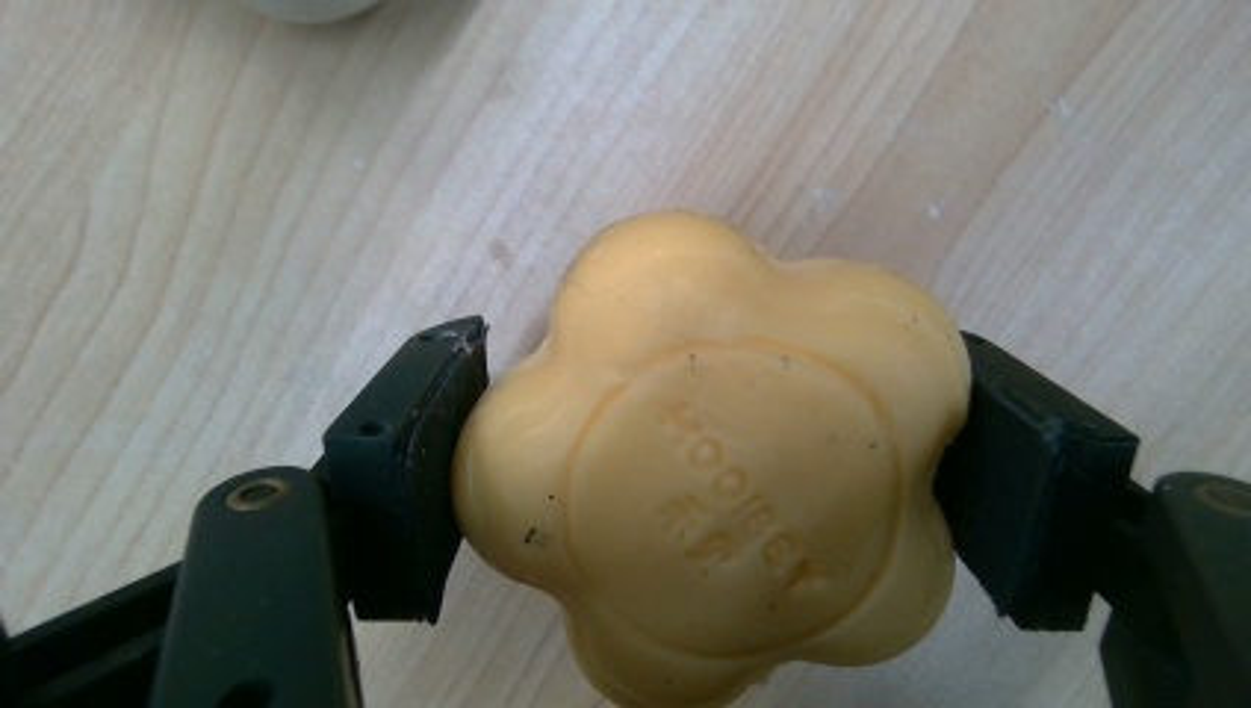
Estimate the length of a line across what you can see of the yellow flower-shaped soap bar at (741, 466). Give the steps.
Real size ≈ 5.3 cm
Edge pixels: (461, 441), (931, 484)
Apparent size = sqrt((931 - 461)^2 + (484 - 441)^2) = 472 px
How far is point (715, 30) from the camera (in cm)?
11.1
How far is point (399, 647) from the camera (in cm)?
12.8
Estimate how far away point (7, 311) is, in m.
0.124
